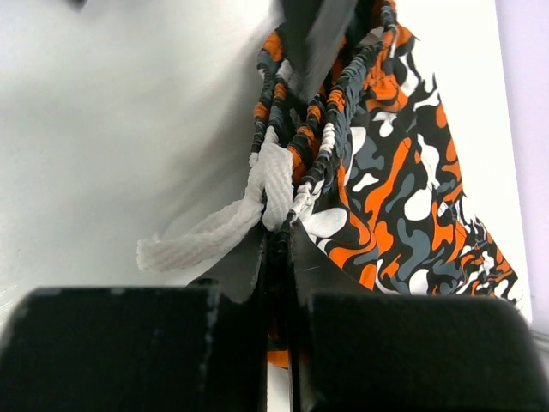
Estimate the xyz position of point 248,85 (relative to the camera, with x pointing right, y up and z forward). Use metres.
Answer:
(-0.018, 0.069, 0.211)

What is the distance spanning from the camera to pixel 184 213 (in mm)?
182

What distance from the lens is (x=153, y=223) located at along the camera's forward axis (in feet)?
0.560

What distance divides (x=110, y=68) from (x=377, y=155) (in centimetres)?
18.6

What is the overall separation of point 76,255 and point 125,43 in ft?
0.342

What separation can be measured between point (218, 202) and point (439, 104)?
0.197m

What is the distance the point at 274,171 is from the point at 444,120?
0.207 meters

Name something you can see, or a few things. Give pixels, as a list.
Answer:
- white drawstring (214,236)

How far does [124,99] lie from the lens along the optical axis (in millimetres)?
163

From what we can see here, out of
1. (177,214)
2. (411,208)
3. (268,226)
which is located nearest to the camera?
(268,226)

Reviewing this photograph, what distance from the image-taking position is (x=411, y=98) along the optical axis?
0.834ft

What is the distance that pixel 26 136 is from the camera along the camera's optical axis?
13.9 cm

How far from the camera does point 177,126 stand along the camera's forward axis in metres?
0.180

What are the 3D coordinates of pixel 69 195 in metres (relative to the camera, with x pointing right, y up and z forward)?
(-0.093, 0.000, 0.149)

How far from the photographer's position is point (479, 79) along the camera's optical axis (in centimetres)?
46.8

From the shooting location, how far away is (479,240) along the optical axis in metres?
0.372

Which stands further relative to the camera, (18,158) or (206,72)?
(206,72)

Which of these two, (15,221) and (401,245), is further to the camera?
(401,245)
